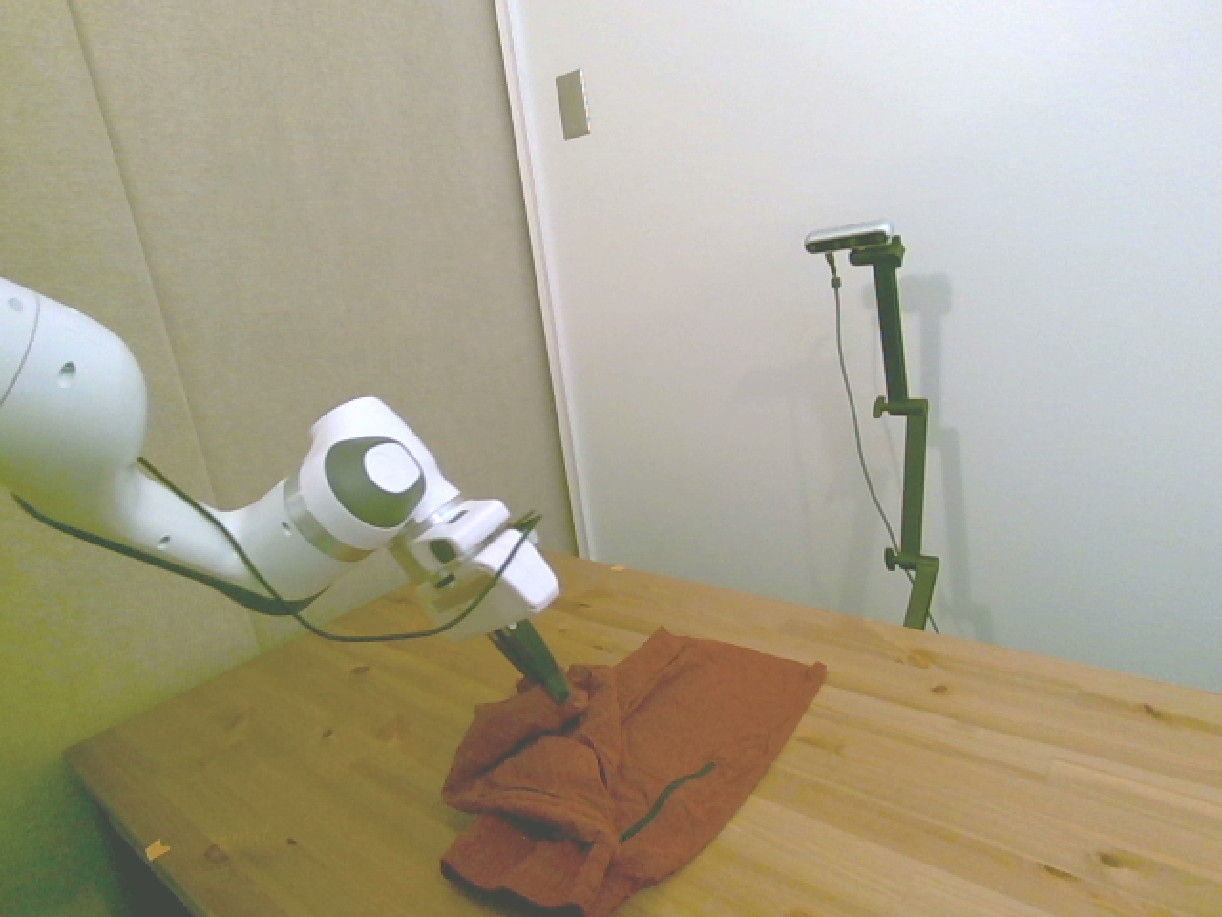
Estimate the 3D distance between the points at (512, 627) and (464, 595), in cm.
5.6
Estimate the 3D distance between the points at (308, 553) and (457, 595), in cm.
17.0
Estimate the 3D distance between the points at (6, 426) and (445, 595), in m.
0.412
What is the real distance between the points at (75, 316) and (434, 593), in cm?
41.0
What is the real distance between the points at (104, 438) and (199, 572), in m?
0.183
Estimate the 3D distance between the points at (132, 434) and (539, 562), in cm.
33.0
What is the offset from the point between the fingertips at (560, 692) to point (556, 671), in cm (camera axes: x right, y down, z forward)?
-0.3, -2.3, -0.7
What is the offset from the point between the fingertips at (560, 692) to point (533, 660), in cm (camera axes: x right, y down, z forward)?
-2.5, -3.8, -2.1
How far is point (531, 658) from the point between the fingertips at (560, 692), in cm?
5.3
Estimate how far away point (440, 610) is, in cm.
78.0
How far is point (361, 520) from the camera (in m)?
0.603
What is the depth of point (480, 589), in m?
0.702
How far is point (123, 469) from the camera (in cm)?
48.0
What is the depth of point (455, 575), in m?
0.710
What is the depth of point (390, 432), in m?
0.700
